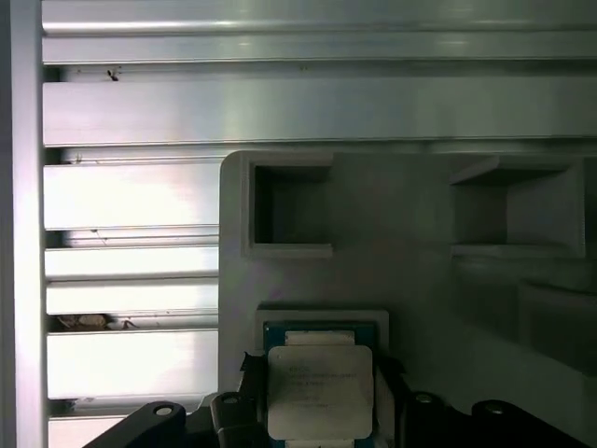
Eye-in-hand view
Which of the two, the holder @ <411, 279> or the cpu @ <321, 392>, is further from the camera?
the holder
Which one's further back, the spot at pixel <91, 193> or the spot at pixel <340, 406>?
the spot at pixel <91, 193>
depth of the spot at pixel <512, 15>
18.2 centimeters
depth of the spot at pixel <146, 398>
17.5 centimeters
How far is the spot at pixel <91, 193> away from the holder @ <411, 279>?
15.6 centimeters
